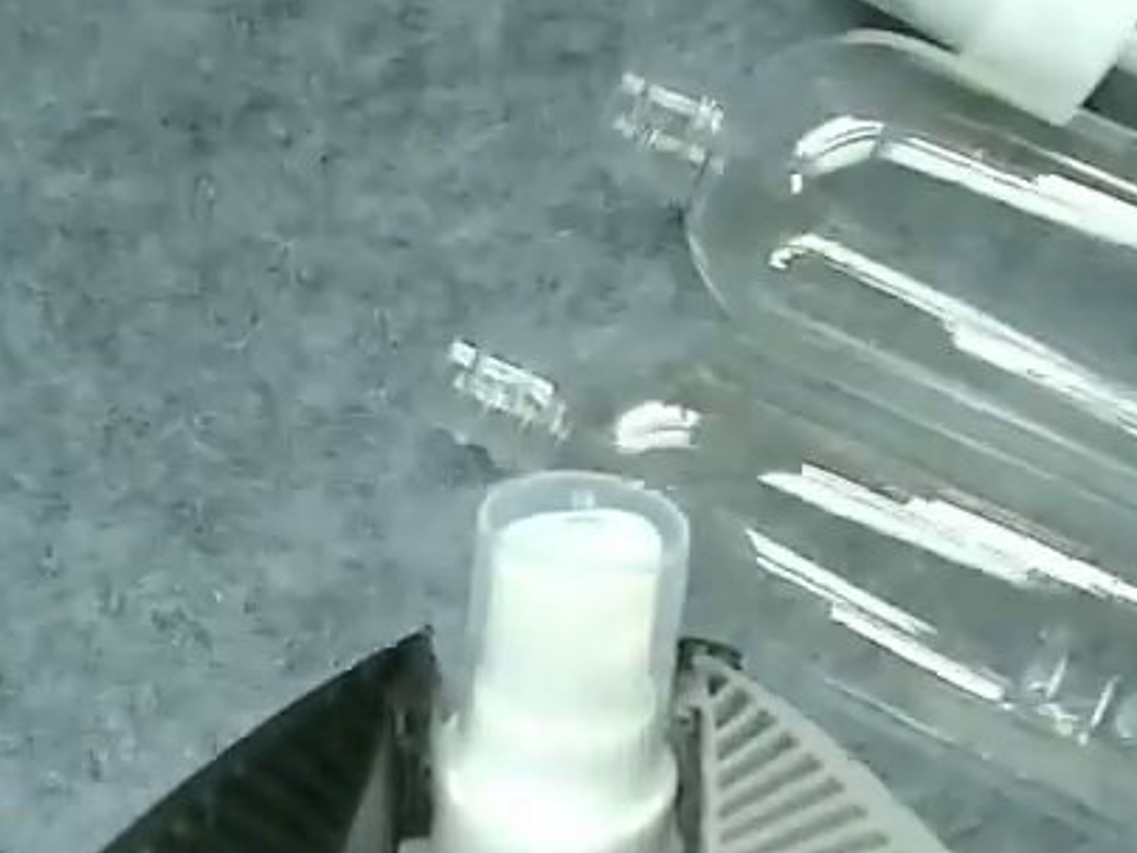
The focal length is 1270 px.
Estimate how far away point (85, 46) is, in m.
0.206
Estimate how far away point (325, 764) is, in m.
0.115
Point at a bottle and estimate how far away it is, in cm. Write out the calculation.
Position in the image: (1079, 299)
Endpoints: (959, 442), (1092, 117)
Size in pixels = √((1092 − 959)² + (442 − 117)²) = 351 px
Actual size ≈ 4.9 cm
Distance from the camera = focal length × actual size / size in pixels = 1270 × 4.9 / 351 = 17.7 cm
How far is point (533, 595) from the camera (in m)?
0.117
